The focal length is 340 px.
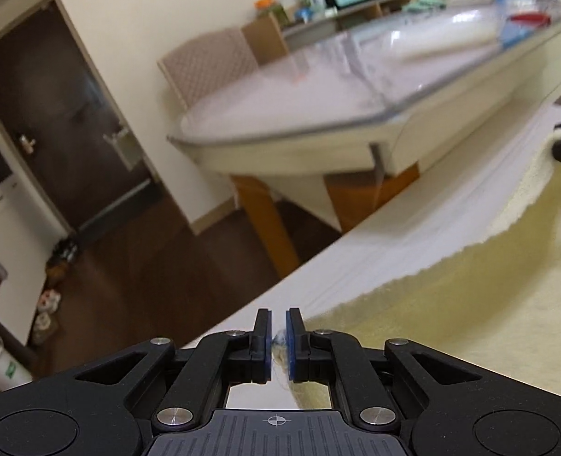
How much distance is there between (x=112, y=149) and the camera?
8.975ft

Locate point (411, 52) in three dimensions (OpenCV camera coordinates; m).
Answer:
(0.179, -0.238, 0.399)

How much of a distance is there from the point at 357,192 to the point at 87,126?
3.02 m

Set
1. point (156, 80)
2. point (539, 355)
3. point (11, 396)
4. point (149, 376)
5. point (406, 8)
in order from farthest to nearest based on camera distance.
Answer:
point (156, 80) > point (406, 8) > point (539, 355) > point (149, 376) > point (11, 396)

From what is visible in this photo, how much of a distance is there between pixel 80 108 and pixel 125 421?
3216mm

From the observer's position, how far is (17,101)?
2258mm

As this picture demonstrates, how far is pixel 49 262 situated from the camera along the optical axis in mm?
2236

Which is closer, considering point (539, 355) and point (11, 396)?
point (11, 396)

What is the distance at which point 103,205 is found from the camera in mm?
2914

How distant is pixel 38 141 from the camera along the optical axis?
2.48 m

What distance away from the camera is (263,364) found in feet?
0.33

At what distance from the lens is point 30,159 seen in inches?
98.31

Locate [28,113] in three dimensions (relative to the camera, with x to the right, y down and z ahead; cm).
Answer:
(-224.3, -104.2, 234.6)

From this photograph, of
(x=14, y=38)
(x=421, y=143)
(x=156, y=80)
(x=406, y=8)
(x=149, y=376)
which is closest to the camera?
(x=149, y=376)

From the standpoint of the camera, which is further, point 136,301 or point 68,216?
point 68,216

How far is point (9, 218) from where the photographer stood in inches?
77.76

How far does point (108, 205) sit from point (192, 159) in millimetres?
2803

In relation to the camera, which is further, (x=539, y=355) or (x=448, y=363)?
(x=539, y=355)

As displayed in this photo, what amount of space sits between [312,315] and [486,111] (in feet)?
1.15

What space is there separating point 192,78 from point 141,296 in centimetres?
110.5

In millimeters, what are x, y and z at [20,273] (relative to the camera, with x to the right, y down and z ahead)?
(-1730, 295, 1800)

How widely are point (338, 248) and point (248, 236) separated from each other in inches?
54.55

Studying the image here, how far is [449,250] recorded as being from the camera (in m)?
0.26
